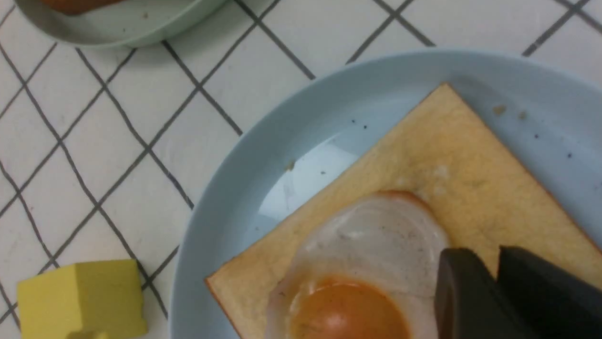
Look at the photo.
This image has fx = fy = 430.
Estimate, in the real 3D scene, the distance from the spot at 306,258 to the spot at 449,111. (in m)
about 0.072 m
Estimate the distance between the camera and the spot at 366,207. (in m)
about 0.149 m
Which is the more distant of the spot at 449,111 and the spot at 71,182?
the spot at 71,182
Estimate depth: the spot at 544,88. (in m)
about 0.141 m
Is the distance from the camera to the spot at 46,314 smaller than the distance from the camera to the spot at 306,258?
no
